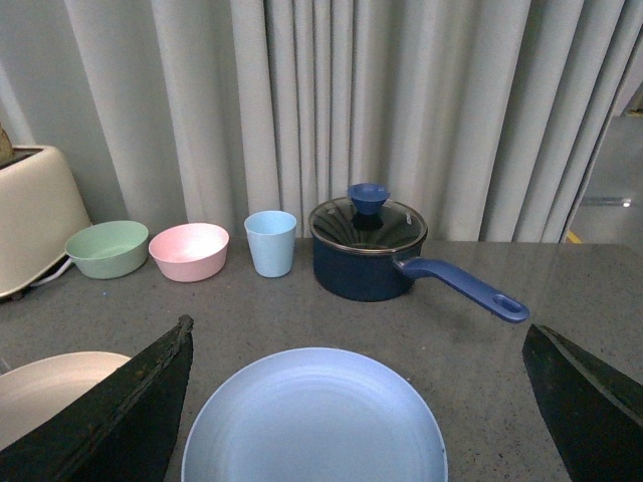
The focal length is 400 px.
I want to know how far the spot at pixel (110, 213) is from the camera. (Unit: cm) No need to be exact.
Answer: 72
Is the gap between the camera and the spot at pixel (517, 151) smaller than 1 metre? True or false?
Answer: true
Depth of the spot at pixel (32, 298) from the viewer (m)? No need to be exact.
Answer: 0.56
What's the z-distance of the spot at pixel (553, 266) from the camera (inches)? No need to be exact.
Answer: 25
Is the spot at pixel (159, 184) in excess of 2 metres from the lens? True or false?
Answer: false
